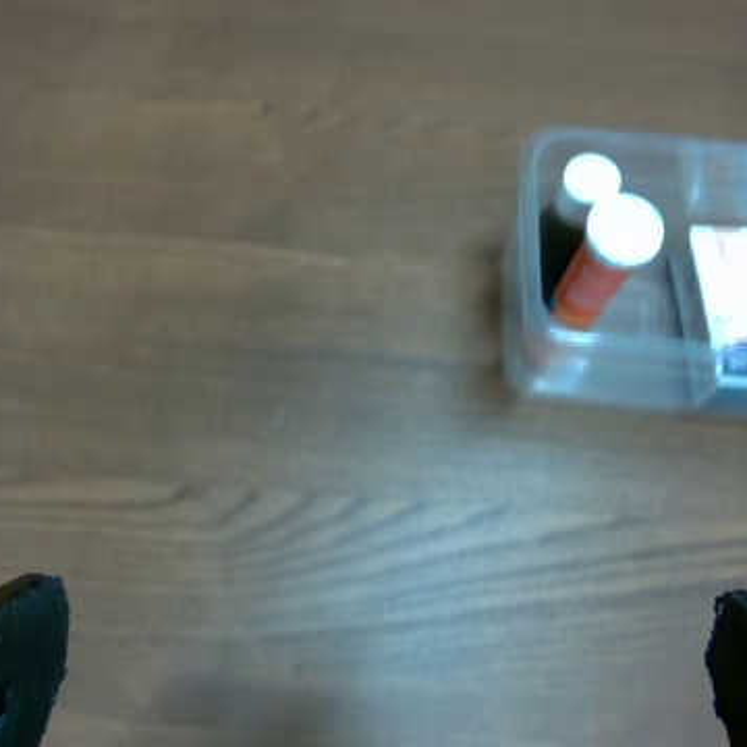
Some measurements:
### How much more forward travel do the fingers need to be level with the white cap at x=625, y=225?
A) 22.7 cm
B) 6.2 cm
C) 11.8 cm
A

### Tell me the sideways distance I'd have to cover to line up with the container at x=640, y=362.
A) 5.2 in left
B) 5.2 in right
B

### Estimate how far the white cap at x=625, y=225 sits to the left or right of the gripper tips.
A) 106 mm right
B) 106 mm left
A

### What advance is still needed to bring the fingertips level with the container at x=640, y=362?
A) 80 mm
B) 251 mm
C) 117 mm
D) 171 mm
B

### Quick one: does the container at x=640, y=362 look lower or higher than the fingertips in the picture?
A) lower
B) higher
B

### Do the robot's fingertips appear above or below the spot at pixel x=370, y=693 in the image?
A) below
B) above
B

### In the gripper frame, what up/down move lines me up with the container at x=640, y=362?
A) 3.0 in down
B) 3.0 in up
A

